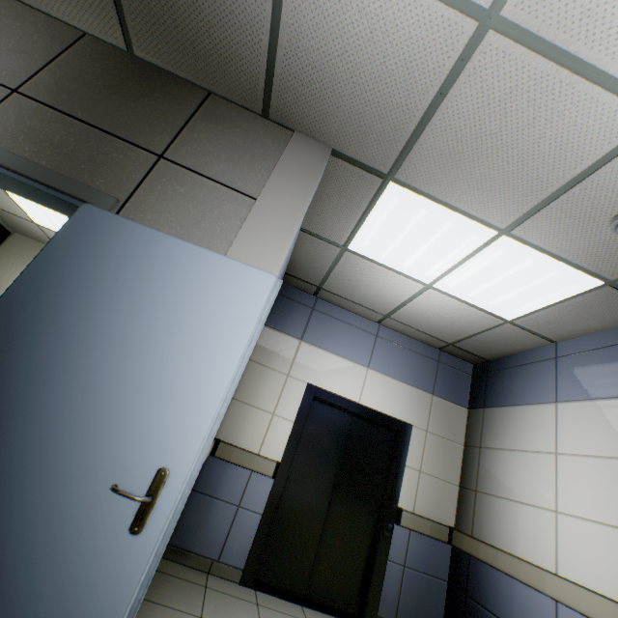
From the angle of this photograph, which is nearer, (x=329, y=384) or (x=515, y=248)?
(x=515, y=248)

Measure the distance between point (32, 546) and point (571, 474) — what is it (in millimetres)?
3774

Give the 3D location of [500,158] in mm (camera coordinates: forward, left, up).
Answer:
(1940, -1204, 943)

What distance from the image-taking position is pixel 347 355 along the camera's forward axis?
13.8 ft

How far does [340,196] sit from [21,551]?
2.70 metres

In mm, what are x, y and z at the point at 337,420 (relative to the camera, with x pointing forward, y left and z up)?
(3992, -368, -1441)

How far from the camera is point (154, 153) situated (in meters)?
1.93

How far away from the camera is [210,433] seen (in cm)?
134

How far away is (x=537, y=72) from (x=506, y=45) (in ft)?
0.69

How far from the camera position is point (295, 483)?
3.63m

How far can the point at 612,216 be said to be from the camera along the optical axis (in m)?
2.02

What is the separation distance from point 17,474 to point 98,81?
7.56ft

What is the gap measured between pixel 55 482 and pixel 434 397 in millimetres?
4182

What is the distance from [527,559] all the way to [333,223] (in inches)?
141

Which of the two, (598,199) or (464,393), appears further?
(464,393)

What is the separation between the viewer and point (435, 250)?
2.82 meters

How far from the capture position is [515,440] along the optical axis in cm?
344

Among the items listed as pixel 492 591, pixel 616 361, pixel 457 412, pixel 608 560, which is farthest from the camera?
pixel 457 412

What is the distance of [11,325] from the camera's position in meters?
1.33

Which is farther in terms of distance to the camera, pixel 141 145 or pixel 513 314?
pixel 513 314

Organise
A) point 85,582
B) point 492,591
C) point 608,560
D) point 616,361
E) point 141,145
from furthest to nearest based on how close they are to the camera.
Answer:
1. point 492,591
2. point 616,361
3. point 608,560
4. point 141,145
5. point 85,582

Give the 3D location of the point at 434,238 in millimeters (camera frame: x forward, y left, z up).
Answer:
(2709, -1096, 614)

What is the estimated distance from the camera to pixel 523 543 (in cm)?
292
